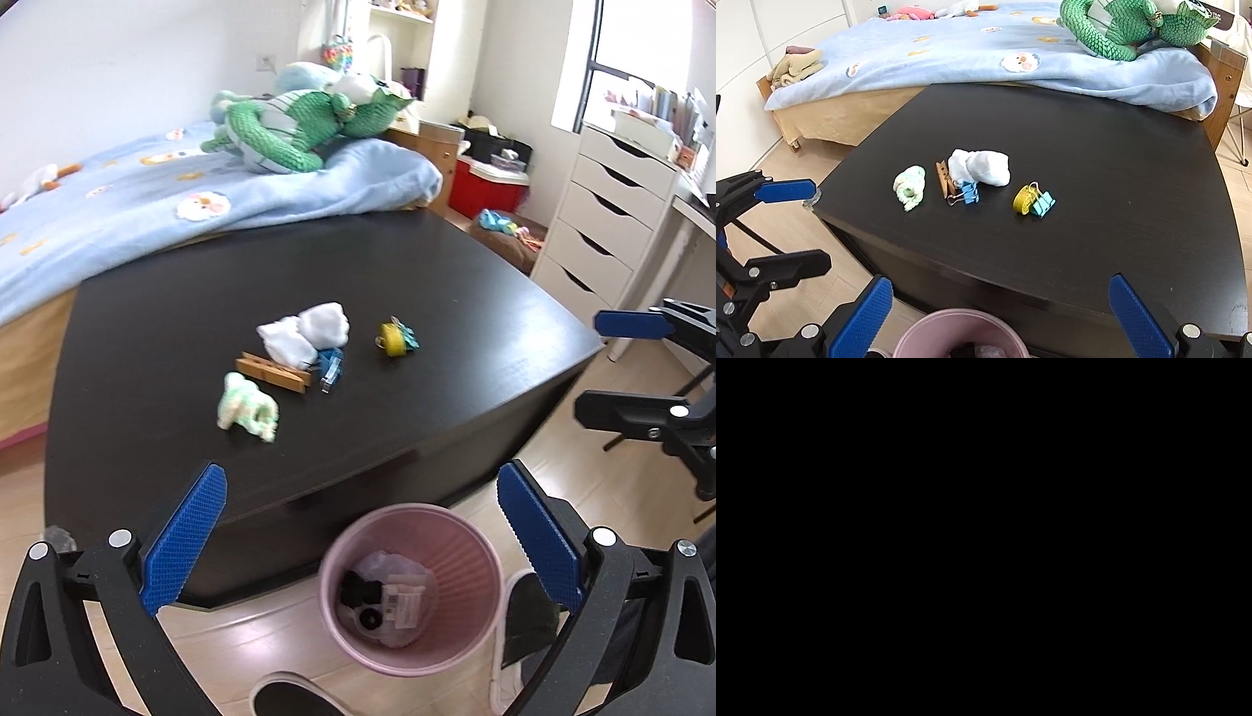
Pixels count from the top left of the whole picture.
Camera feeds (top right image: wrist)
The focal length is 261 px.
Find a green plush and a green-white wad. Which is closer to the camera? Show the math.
Green plush: at (1121, 23), depth ≈ 42.0 cm
Green-white wad: at (909, 187), depth ≈ 27.9 cm
Compare the depths: 27.9 < 42.0
Closer to the camera: green-white wad
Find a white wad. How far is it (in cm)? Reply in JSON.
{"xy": [981, 166], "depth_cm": 27.6}
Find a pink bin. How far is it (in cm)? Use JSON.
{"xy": [909, 356], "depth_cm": 35.8}
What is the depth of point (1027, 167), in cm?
31.8
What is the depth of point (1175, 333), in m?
0.063
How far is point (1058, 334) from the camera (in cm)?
33.2
